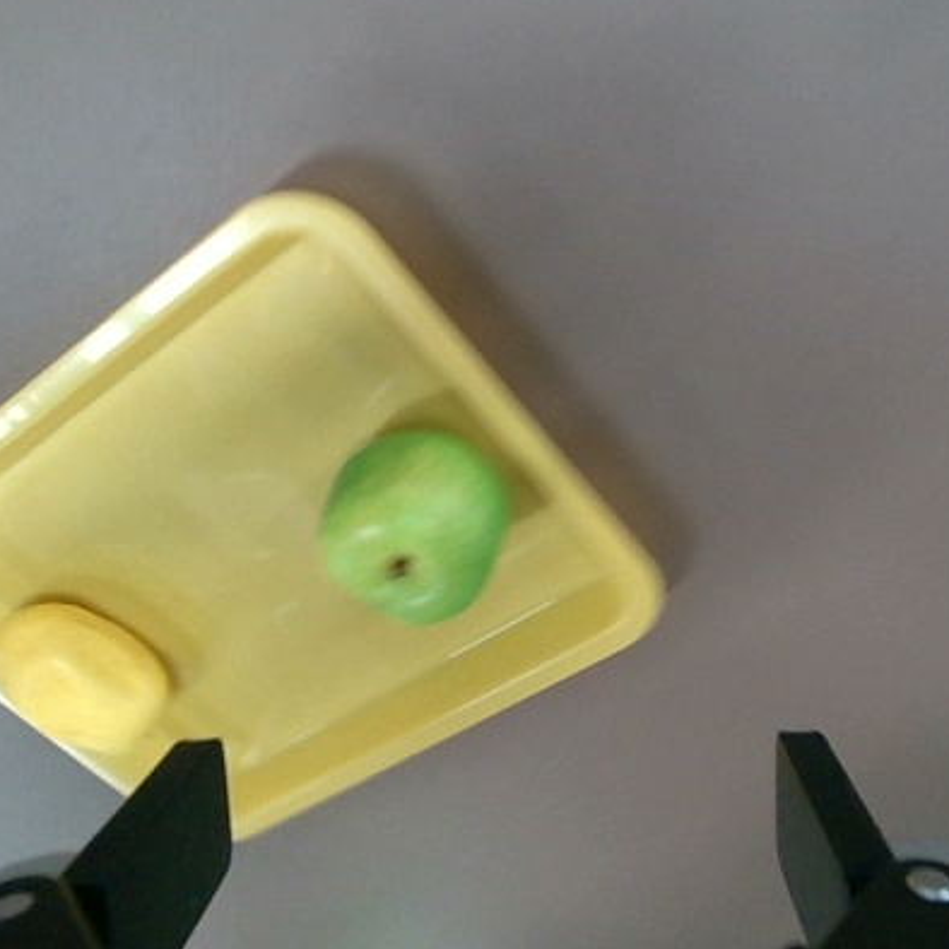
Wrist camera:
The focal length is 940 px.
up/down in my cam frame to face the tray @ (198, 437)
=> up
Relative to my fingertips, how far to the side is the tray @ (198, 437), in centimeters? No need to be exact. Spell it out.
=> sixteen centimetres left
